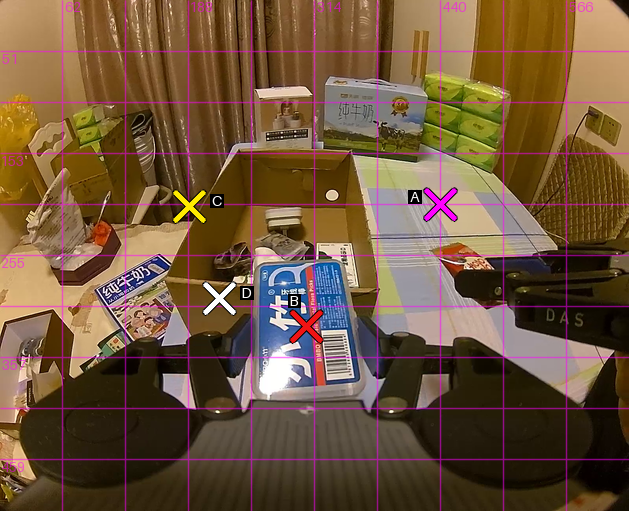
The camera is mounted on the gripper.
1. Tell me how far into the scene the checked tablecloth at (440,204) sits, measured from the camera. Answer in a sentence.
From the lens, the checked tablecloth at (440,204) is about 620 millimetres away.
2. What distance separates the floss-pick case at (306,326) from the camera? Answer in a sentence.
The range from the camera to the floss-pick case at (306,326) is 140 millimetres.
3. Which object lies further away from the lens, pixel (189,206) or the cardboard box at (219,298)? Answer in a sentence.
Checking pixel (189,206) against the cardboard box at (219,298), the farther from the camera turns out to be pixel (189,206).
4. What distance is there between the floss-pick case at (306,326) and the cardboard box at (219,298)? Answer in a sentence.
The actual distance between the floss-pick case at (306,326) and the cardboard box at (219,298) is close to 165 millimetres.
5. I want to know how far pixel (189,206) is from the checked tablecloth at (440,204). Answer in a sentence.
From pixel (189,206) to the checked tablecloth at (440,204) it is 1659 millimetres.
